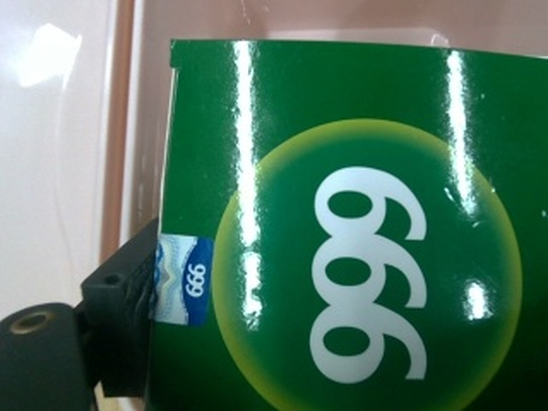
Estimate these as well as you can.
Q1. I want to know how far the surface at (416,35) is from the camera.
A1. 24.2 centimetres

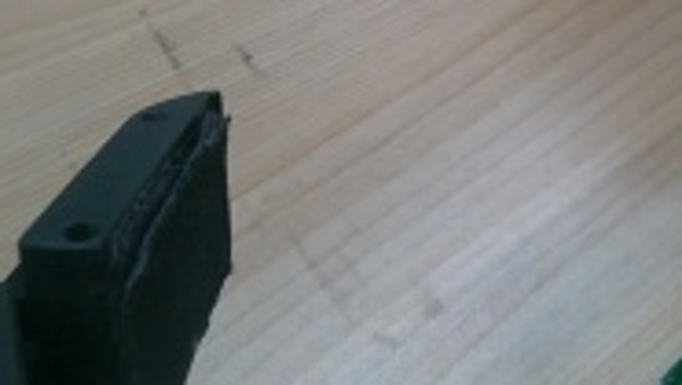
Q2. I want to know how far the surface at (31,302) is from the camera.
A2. 7.2 centimetres

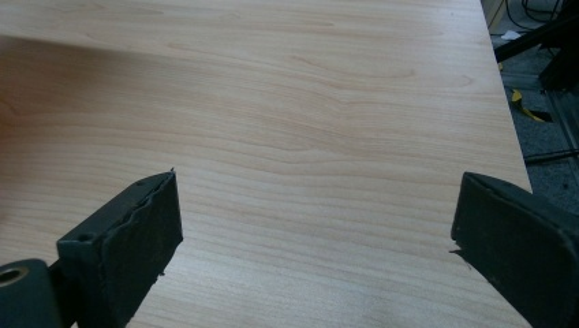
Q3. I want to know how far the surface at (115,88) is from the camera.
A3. 23.7 centimetres

